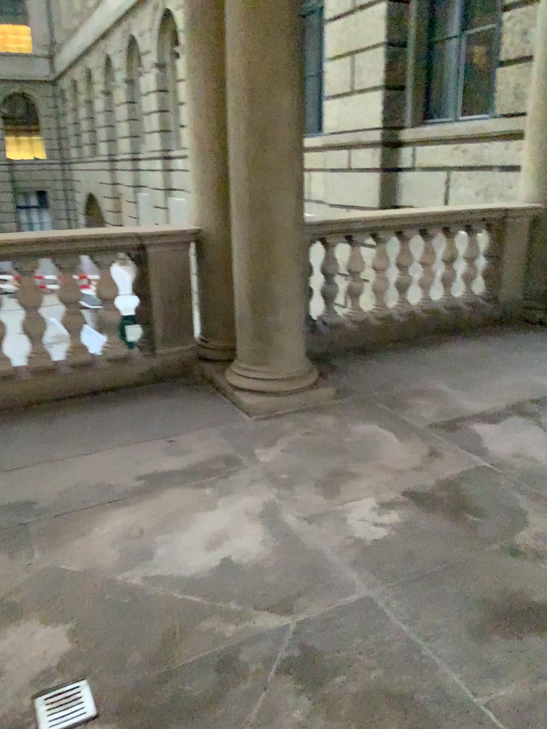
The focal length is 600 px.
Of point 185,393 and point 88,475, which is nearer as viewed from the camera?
point 88,475

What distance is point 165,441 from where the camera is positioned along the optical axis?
314 centimetres

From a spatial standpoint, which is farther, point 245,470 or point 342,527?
point 245,470

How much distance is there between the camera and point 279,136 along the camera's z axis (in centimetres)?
313

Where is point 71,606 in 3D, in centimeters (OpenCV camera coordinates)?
(-65, 81, 197)

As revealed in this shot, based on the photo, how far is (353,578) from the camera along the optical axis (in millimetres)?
2082

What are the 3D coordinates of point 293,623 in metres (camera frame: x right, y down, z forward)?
(0.07, 0.83, 1.88)

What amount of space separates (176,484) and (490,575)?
4.45ft

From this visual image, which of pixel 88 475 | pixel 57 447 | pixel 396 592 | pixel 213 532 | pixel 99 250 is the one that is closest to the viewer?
pixel 396 592

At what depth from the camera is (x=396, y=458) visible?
2.92 m

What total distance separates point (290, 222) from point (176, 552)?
6.13 feet

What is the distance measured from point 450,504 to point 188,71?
2.85 meters

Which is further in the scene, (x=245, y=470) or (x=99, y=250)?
(x=99, y=250)

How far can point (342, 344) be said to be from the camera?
4551mm

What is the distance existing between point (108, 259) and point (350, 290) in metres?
1.85

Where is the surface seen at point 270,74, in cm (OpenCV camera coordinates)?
(-1, -142, 304)

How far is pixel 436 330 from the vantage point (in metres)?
4.92

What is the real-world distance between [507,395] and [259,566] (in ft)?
7.01

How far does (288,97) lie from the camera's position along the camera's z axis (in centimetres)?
309

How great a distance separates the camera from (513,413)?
3.39m

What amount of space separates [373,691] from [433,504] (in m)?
1.02

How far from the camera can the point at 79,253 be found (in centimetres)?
362

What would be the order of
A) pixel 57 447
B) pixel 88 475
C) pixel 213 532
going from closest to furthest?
1. pixel 213 532
2. pixel 88 475
3. pixel 57 447
